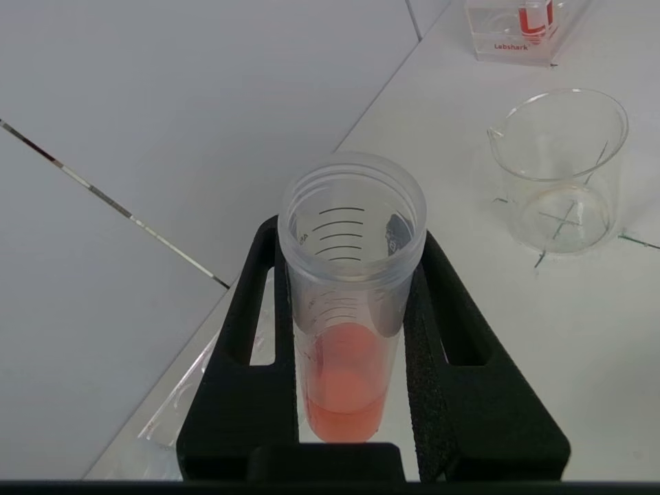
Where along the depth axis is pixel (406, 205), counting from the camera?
About 11.5 cm.
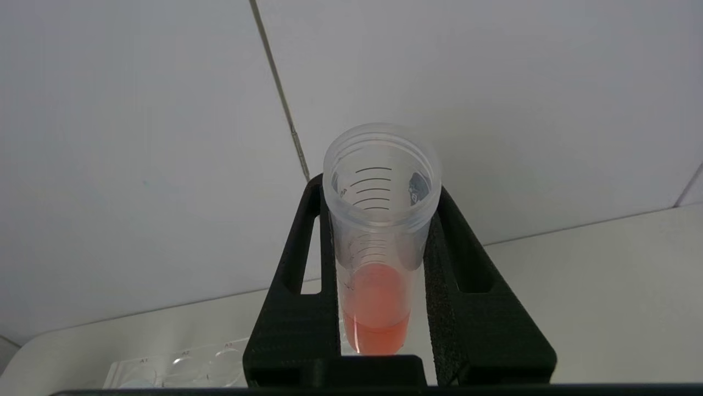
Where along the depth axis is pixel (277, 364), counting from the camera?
About 6.4 cm.
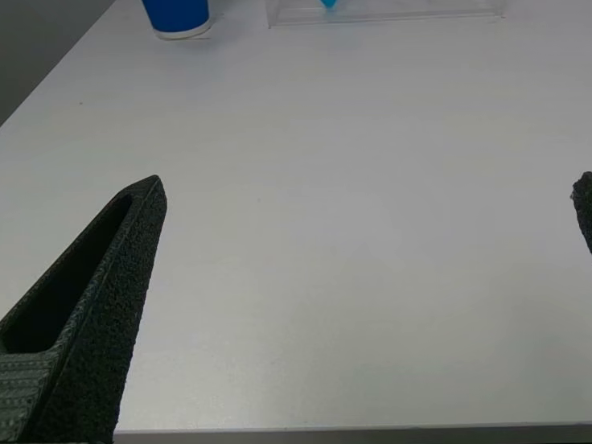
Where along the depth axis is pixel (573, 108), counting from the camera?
About 36.7 cm.
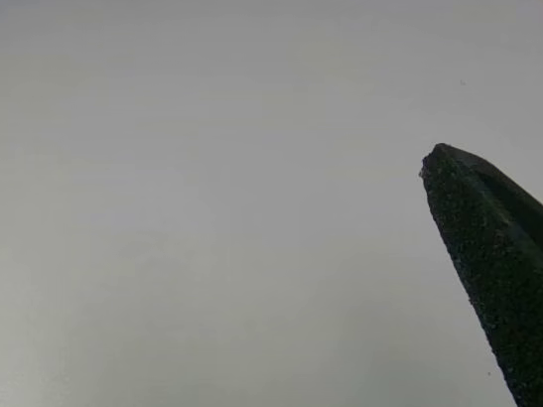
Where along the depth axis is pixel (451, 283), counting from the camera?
About 28.6 cm.
